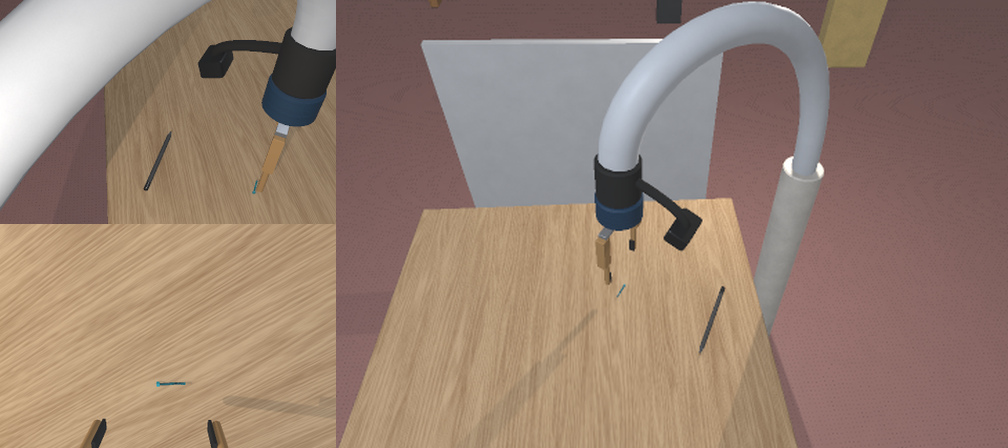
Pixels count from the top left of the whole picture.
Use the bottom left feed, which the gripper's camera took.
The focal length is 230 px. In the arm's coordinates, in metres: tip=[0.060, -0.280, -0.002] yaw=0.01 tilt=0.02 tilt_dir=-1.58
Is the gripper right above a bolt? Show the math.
Bolt: pixel (169, 383)
Spot straight below the gripper: (160, 386)
Gap right in the picture ≈ 0.009 m
Gap up in the picture ≈ 0.005 m
Picture right, in the arm's axes = (cos(yaw), sin(yaw)) = (cos(0.01), sin(0.01)) = (1.000, 0.010)
Picture up, in the arm's axes = (-sin(yaw), cos(yaw)) = (-0.010, 1.000)
Move = gap right · picture right + gap up · picture up = 0.009 · (1.000, 0.010) + 0.005 · (-0.010, 1.000) = (0.009, 0.005) m
Goal = tip + move = (0.060, -0.280) + (0.009, 0.005) = (0.069, -0.275) m
Distance to move = √(0.009² + 0.005²) = 0.010 m
Lined up (within 0.02 m)? 0.010 < 0.02, so yes
